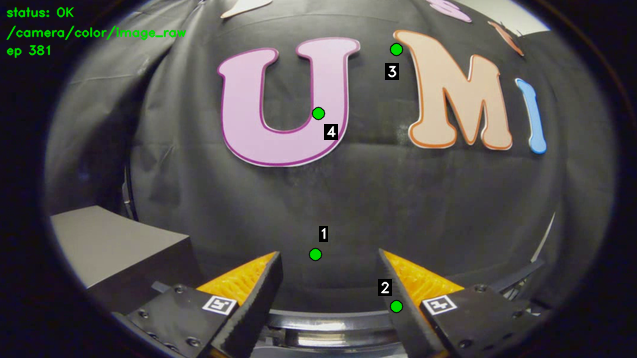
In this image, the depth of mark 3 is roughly 0.29 m.
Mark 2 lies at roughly 0.08 m from the camera.
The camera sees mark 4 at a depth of 0.33 m.
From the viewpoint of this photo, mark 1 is 0.39 m away.
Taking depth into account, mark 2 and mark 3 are 0.45 m apart.
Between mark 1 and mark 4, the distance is 0.32 m.
